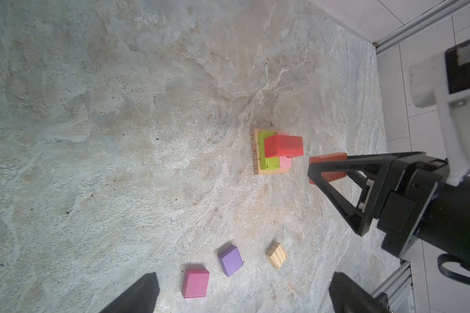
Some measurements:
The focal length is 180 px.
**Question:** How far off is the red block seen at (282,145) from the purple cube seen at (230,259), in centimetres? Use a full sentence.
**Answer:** Measured point to point, the purple cube seen at (230,259) and the red block seen at (282,145) are 18.0 cm apart.

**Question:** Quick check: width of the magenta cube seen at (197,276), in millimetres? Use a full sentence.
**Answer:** The magenta cube seen at (197,276) is approximately 32 mm in width.

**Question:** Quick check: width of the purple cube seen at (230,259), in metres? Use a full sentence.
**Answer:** For the purple cube seen at (230,259), the width is 0.032 m.

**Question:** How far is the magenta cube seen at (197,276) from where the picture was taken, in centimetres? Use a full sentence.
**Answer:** The distance from the camera to the magenta cube seen at (197,276) is 24.9 cm.

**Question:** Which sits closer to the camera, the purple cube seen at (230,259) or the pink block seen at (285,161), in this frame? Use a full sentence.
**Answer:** Between the purple cube seen at (230,259) and the pink block seen at (285,161), the one that comes first in depth is the purple cube.

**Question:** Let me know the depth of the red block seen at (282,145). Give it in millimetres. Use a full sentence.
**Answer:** The distance between the lens and the red block seen at (282,145) is 291 mm.

